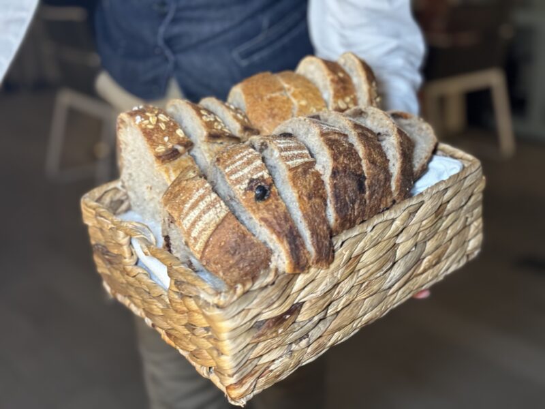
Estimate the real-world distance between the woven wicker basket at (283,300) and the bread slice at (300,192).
Best guess: 10.0 cm.
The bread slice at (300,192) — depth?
Its depth is about 84.8 cm.
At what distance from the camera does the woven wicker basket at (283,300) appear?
The depth is 81.6 cm.
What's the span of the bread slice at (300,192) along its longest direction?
close to 12.5 cm
